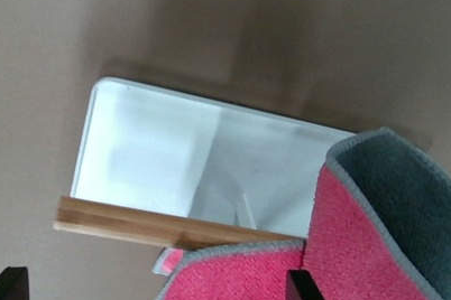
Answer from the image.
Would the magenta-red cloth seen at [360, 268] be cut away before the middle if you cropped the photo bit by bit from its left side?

No

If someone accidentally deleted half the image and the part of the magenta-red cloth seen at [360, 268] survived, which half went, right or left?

Left

